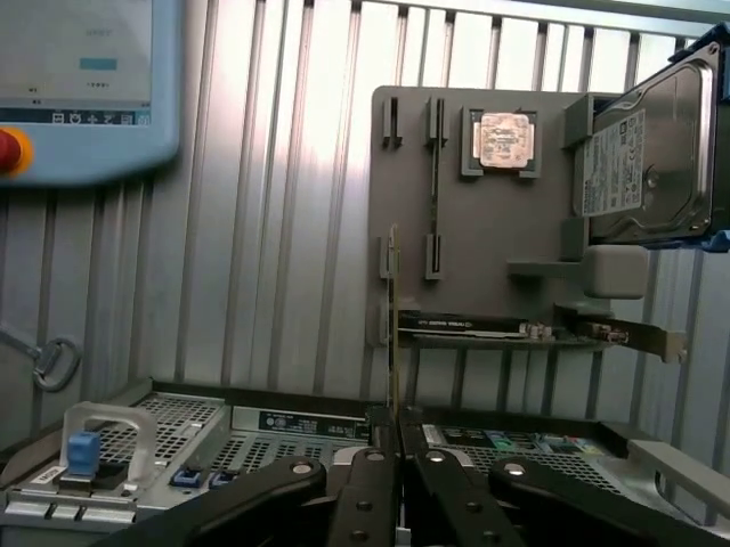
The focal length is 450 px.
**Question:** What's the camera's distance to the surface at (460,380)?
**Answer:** 38 centimeters

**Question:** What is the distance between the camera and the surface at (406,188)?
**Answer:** 37 centimeters

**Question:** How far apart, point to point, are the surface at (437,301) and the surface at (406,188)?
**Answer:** 10 centimeters

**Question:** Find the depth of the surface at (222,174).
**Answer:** 37 centimeters

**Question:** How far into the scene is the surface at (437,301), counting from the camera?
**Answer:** 37 centimeters

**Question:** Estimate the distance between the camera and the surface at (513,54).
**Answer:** 38 centimeters

